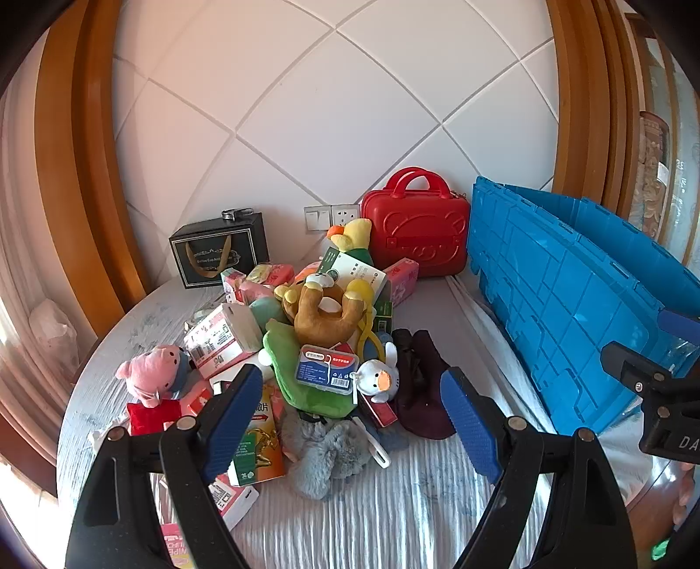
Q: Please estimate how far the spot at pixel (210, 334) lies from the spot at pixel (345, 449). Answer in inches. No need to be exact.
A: Around 10 in.
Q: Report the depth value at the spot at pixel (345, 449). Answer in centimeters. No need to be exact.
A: Estimated at 30 cm.
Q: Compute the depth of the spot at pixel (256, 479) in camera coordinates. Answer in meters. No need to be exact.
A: I'd estimate 0.27 m.
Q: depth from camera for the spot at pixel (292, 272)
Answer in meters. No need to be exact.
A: It's about 0.71 m away.
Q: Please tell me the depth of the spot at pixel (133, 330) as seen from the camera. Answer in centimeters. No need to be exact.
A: 57 cm or so.
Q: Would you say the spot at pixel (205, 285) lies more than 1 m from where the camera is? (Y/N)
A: N.
